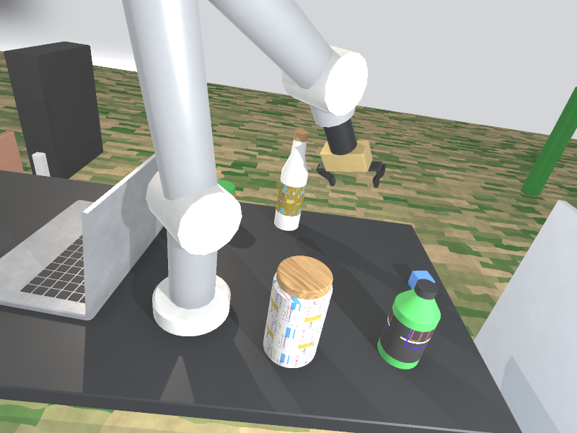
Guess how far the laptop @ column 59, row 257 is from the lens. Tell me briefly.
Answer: 63.9 cm from the camera.
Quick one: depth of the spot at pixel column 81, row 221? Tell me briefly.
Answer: About 73.9 cm.
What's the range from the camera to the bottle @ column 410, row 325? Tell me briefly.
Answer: It's about 51.4 cm away.
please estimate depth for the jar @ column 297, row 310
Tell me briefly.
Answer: I'd estimate 46.3 cm.
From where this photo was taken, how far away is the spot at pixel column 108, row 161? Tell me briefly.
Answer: Depth: 242.5 cm.
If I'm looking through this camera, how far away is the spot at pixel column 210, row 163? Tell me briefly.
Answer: About 44.5 cm from the camera.
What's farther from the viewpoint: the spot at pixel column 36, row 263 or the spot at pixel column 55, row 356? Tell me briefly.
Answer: The spot at pixel column 36, row 263, it's more distant.
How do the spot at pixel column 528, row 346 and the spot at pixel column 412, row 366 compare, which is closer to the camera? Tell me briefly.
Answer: The spot at pixel column 412, row 366, I think.
